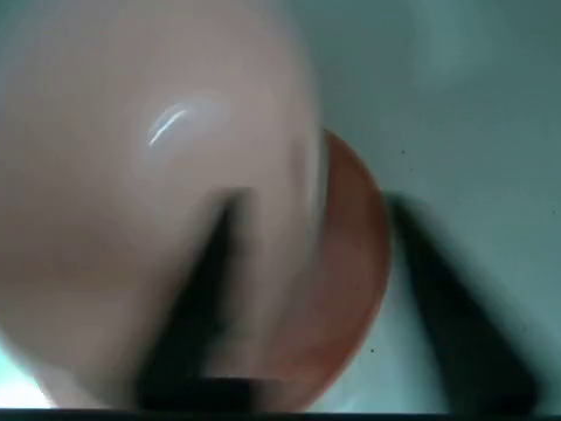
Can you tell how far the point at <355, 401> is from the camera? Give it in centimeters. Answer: 17.1 centimeters
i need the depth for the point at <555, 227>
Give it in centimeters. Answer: 19.8 centimeters
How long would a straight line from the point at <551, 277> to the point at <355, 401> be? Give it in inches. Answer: 4.5 inches
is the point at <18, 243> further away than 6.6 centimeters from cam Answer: Yep
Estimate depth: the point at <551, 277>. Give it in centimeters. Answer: 18.8 centimeters
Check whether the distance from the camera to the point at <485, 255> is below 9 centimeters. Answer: Nope
